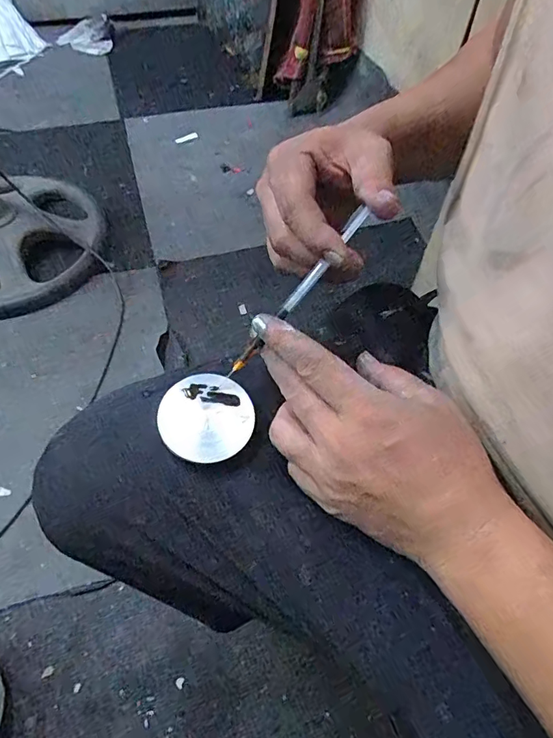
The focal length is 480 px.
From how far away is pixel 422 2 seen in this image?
3.319 feet

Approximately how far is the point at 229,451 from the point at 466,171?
0.230 meters

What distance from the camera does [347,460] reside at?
253 millimetres

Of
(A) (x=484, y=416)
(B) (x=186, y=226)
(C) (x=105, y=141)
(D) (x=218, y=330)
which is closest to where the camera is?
(A) (x=484, y=416)

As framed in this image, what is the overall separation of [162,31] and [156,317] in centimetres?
128.4

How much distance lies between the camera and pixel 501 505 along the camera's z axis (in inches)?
9.44

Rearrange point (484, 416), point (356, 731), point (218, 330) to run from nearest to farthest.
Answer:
1. point (484, 416)
2. point (356, 731)
3. point (218, 330)

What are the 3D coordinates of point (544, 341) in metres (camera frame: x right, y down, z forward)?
(0.134, -0.013, 0.237)

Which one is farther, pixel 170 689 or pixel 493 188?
pixel 170 689

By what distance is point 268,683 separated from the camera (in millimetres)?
601

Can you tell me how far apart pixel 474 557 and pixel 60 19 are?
6.696 feet

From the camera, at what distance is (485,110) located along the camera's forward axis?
271mm

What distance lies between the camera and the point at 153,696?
592mm

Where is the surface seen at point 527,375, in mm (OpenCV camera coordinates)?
(131, 3, 249)

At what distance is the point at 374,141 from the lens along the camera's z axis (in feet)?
0.997

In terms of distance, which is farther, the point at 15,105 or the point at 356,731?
the point at 15,105

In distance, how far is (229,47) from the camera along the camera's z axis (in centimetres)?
146.7

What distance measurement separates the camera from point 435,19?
1016 millimetres

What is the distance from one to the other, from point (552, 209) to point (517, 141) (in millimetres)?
45

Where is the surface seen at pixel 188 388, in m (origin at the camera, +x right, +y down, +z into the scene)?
(-0.055, 0.012, 0.299)

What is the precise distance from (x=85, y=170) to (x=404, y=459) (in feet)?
3.914

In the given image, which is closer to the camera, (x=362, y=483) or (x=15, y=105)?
(x=362, y=483)
